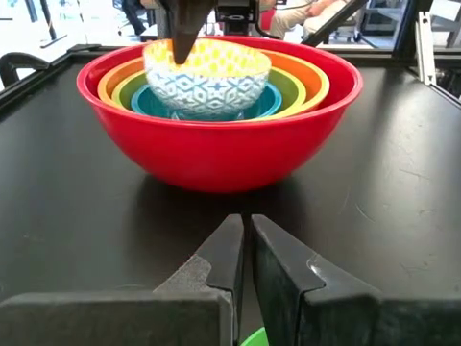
fingertips to the small bowl near (209,82) under 40cm? (yes/no)
Answer: yes
